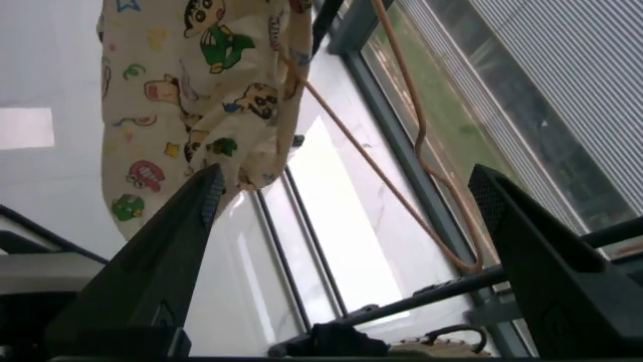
Quick one: pixel <258, 223> or pixel <457, 159>, which is farther out from the camera?
pixel <457, 159>

Pixel <345, 20> is how far from the camera? Report lengths in inches. Leave out the unit.
61.6

Checking: how far is pixel <494, 16> from my camera right now? Report lengths in inches. Leave out the unit.
44.2

